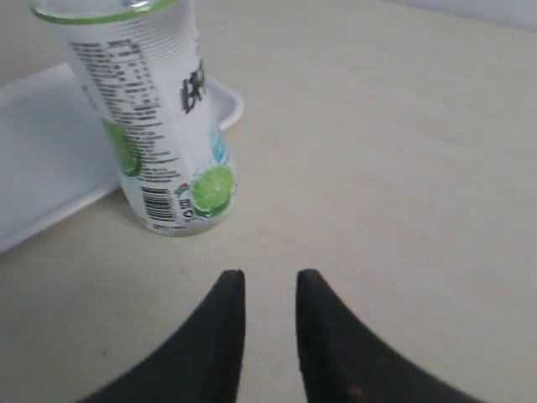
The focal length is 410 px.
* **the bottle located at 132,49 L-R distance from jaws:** left by 5.7 cm
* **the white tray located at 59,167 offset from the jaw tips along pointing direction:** 20.3 cm
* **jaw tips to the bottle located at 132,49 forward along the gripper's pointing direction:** 8.3 cm
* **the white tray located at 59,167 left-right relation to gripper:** left
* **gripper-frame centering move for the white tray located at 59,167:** left by 15.8 cm, then down by 2.6 cm
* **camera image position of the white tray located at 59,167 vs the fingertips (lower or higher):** higher
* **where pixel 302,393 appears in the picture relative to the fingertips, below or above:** below
